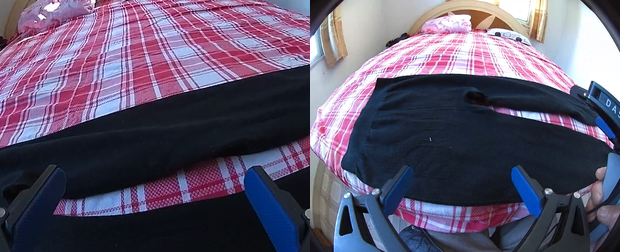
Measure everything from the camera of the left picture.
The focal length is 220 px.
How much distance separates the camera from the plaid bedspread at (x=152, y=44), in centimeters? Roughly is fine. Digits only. 53
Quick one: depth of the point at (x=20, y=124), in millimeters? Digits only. 368
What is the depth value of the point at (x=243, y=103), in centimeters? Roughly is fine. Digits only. 24
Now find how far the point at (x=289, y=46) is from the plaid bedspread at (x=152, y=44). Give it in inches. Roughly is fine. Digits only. 13
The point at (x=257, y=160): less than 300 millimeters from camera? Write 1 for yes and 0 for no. 1
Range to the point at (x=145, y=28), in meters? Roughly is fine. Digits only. 0.66
